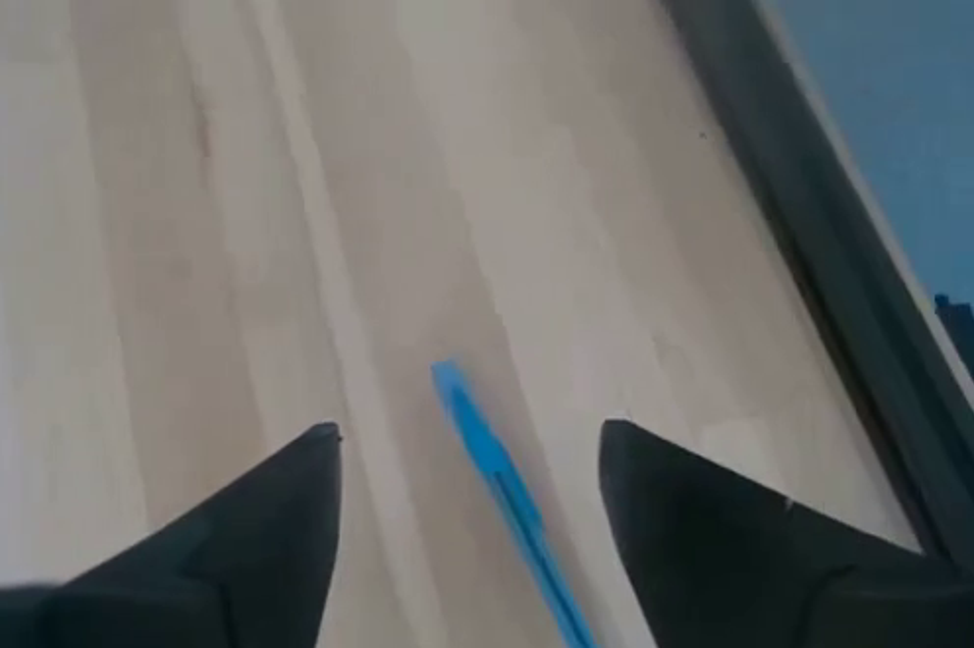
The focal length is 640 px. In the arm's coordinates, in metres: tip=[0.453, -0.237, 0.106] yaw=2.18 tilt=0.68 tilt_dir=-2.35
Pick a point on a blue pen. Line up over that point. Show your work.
Blue pen: at (519, 527)
Where the gripper would land: (491, 508)
Gap right in the image ≈ 0.009 m
Gap up in the image ≈ -0.006 m
Image right, in the arm's axes = (cos(yaw), sin(yaw)) = (cos(2.18), sin(2.18)) = (-0.572, 0.820)
Image up, in the arm's axes = (-sin(yaw), cos(yaw)) = (-0.820, -0.572)
Move = gap right * image right + gap up * image up = 0.009 * (-0.572, 0.820) + (-0.006) * (-0.820, -0.572) = (0.000, 0.011) m
Goal = tip + move = (0.453, -0.237) + (0.000, 0.011) = (0.453, -0.226) m
Length of the move = sqrt(0.000^2 + 0.011^2) = 0.011 m
Lined up to begin with (within 0.02 m)? 0.011 < 0.02, so yes
